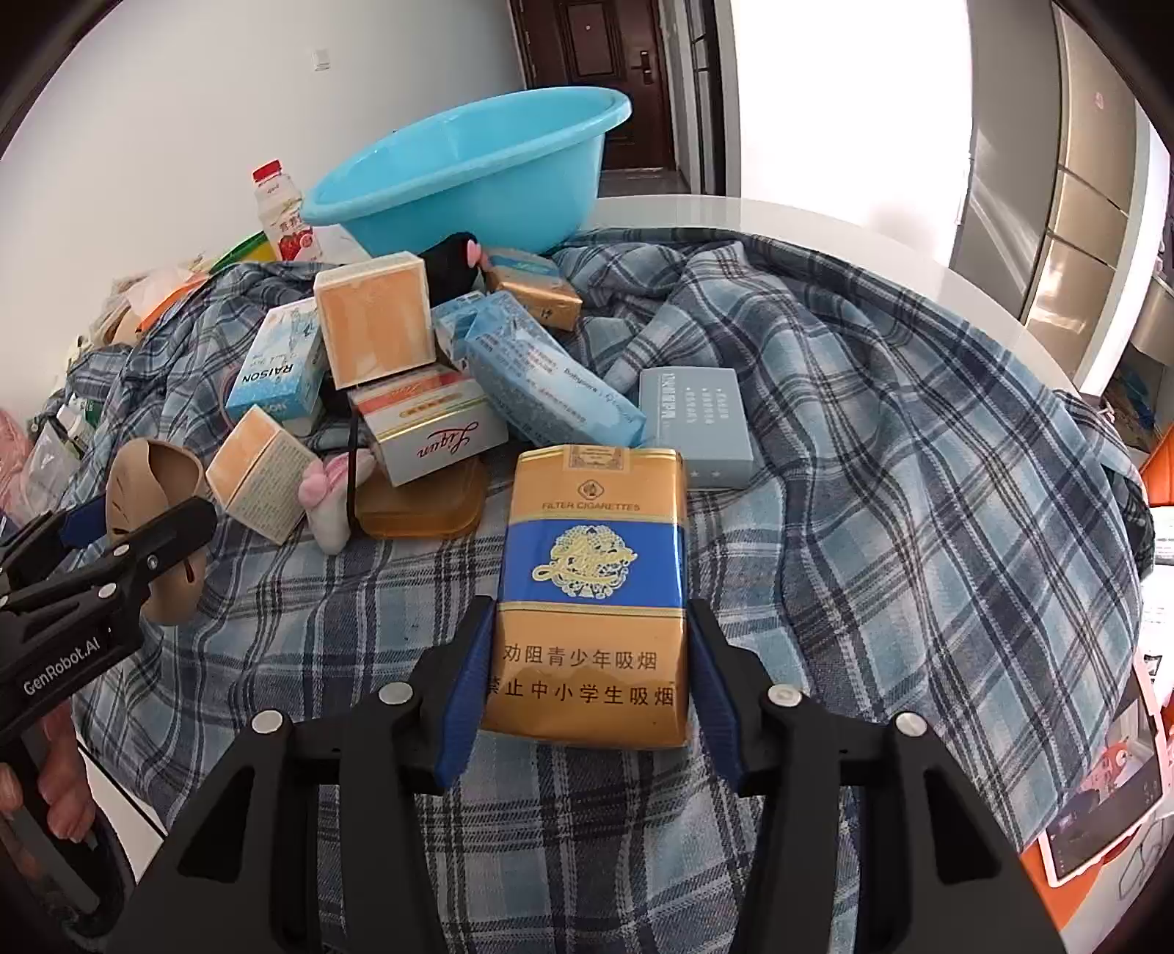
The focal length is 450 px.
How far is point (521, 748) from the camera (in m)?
0.13
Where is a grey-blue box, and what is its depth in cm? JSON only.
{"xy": [695, 412], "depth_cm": 18.9}
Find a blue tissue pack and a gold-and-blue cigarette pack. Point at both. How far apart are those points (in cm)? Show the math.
Blue tissue pack: at (532, 382), depth ≈ 15.4 cm
Gold-and-blue cigarette pack: at (588, 641), depth ≈ 10.6 cm
Offset in the image plane ≈ 7.7 cm
Depth offset = 15.4 - 10.6 = 4.8 cm
Distance = √(offset in the image plane² + depth offset²) = √(7.7² + 4.8²) = 9.1 cm
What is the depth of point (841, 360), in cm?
21.2
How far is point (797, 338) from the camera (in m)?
0.20
